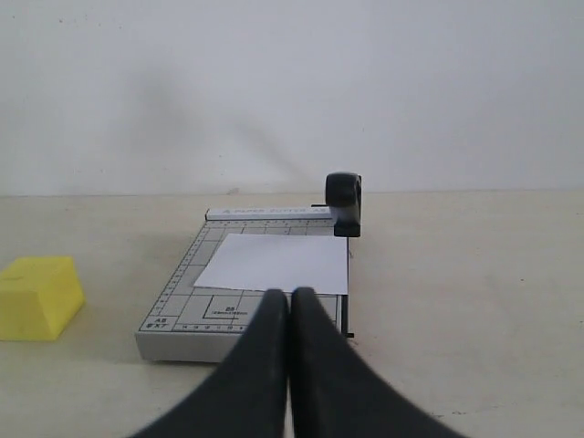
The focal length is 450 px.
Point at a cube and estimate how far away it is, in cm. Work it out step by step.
Pixel: (36, 296)
Endpoints: (42, 256), (42, 340)
Apparent size = 340 - 256 = 84 px
Real size ~ 8.4 cm
Distance = focal length * real size / apparent size = 450 * 8.4 / 84 = 45.0 cm
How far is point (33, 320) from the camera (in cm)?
43.3
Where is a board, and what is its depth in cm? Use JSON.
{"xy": [183, 315], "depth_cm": 40.1}
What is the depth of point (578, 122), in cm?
60.6
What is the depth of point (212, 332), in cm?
37.9
